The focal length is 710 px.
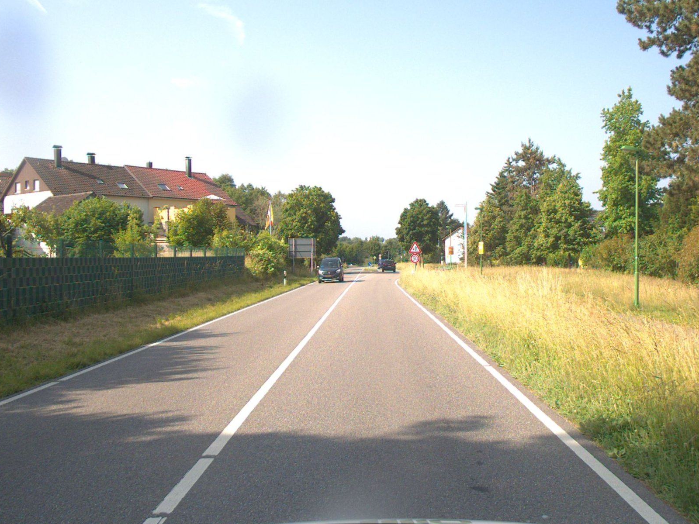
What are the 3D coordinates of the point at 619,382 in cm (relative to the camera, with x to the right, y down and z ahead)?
(268, 114, 689)

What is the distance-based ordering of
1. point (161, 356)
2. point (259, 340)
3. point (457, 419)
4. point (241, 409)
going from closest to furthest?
point (457, 419)
point (241, 409)
point (161, 356)
point (259, 340)

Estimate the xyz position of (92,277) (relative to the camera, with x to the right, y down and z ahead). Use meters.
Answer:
(-6.81, 0.38, 19.04)

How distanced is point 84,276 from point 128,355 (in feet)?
22.0

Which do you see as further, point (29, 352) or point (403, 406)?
point (29, 352)

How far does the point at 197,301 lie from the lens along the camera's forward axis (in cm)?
2608

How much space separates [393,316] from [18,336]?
982 cm

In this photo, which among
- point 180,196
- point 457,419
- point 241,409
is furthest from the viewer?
point 180,196

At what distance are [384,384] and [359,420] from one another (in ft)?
6.52

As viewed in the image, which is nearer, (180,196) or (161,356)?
(161,356)

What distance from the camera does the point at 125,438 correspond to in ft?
21.1

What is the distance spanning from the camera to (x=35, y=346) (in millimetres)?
12935

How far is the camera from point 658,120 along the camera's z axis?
28108mm

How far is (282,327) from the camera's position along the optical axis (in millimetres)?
16673

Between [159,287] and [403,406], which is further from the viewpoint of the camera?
[159,287]

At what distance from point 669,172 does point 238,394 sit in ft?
79.2

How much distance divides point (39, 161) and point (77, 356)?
6588 centimetres

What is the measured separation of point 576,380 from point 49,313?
1254cm

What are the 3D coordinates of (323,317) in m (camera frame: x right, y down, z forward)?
(-0.70, 1.45, 19.27)

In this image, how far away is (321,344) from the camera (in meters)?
13.1

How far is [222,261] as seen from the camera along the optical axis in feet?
118

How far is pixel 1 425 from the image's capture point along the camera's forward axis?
7.11 meters

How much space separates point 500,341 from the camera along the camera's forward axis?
12470 millimetres
